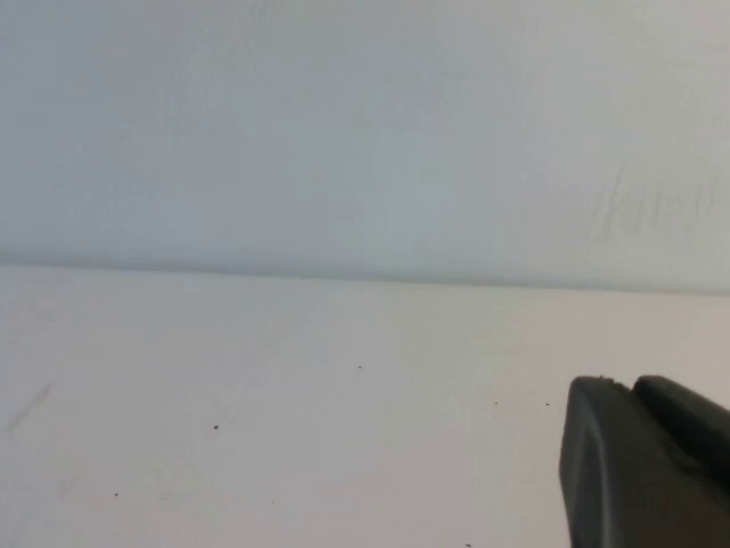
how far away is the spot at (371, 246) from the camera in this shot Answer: 790 mm.
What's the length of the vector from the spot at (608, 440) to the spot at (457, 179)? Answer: 682 mm.
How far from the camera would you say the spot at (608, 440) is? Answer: 89 mm.
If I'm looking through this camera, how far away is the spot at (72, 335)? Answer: 647 mm.
